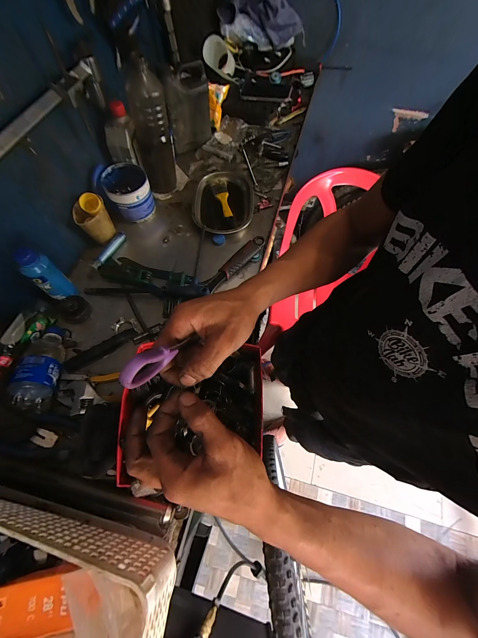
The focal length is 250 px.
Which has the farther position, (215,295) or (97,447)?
(97,447)

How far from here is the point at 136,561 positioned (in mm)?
239

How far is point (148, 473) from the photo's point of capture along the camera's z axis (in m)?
0.234

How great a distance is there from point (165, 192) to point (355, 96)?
0.885 m

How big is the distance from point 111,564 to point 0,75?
625 millimetres

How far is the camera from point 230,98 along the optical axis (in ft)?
2.555

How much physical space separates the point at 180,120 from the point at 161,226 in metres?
0.306

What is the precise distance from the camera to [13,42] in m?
0.369

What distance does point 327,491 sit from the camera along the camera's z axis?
1.169 meters

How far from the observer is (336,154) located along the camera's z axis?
3.738 feet

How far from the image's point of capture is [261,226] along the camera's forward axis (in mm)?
663

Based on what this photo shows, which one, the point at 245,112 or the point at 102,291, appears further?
the point at 245,112

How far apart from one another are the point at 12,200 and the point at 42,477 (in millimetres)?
456

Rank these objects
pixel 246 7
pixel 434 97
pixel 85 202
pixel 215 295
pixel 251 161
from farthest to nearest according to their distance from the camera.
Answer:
pixel 434 97, pixel 246 7, pixel 251 161, pixel 85 202, pixel 215 295

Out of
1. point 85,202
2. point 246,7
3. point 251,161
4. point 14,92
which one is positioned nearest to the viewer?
point 14,92

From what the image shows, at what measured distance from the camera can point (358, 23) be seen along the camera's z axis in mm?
815

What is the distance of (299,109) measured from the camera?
0.860 metres

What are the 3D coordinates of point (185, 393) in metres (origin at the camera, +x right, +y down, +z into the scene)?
(-0.051, 0.071, 0.237)

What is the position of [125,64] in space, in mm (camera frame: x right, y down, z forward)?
(-261, -582, 576)

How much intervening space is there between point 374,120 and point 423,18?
271 millimetres

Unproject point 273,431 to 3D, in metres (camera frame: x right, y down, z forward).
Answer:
(0.165, 0.531, 1.192)

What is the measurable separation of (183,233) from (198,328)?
1.559ft

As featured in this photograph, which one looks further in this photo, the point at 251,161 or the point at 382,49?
the point at 382,49
